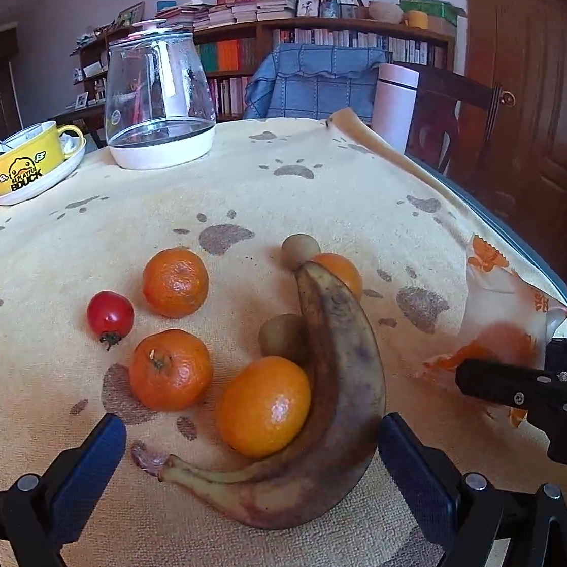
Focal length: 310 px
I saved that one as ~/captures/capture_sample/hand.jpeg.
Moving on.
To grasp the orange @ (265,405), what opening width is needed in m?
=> 0.044
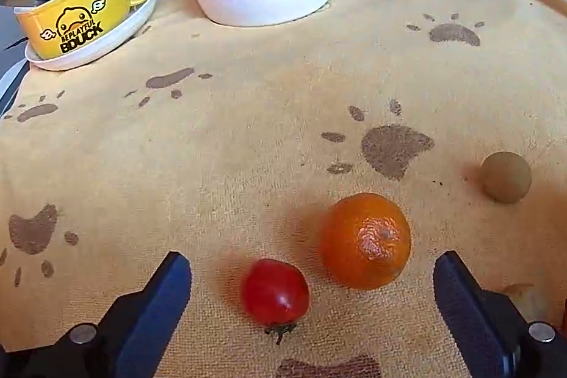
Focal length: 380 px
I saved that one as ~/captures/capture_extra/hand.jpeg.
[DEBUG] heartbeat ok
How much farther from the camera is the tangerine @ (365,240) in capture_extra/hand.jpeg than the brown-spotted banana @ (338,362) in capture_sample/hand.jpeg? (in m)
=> 0.022
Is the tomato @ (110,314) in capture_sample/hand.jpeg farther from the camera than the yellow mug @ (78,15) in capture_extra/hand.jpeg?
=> nope
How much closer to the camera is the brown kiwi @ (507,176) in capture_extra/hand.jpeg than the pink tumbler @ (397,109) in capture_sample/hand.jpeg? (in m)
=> 0.181
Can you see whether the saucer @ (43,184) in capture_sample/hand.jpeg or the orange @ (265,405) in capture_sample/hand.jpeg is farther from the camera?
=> saucer
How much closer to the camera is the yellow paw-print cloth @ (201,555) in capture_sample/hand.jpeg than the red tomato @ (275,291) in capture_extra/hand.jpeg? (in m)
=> 0.035
